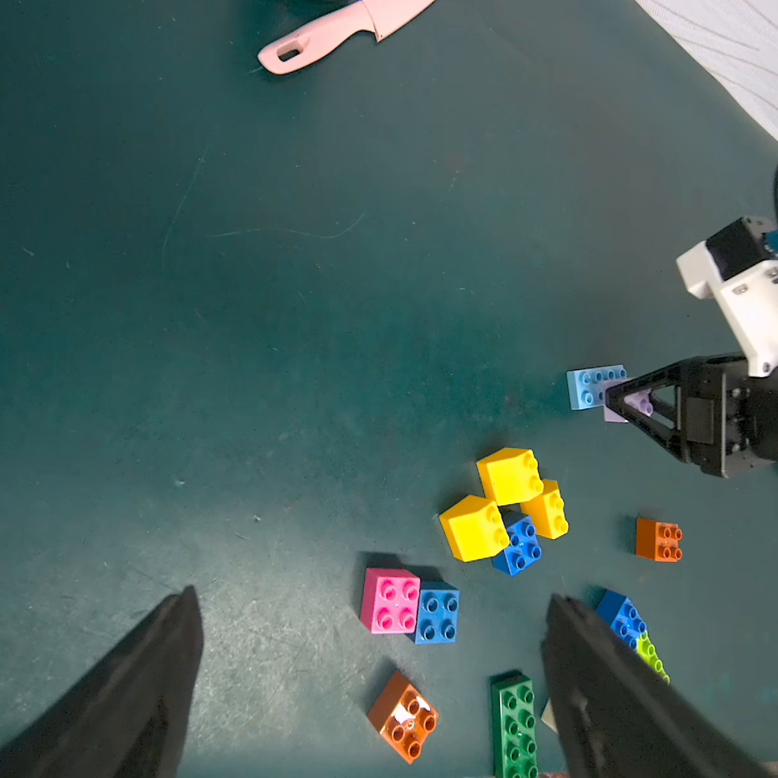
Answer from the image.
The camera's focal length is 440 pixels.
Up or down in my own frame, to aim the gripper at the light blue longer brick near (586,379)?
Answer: down
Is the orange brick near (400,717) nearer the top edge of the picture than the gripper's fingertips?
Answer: no
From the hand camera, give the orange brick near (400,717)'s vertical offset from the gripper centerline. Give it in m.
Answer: down by 0.209 meters
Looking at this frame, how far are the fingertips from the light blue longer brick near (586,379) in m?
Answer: 0.334 meters
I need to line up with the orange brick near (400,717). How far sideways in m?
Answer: right by 0.016 meters
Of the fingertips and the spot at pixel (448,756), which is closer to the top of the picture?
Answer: the fingertips
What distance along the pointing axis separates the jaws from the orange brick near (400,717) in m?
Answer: 0.090 meters
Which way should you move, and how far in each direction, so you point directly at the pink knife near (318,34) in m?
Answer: left by 0.038 meters, up by 0.151 meters
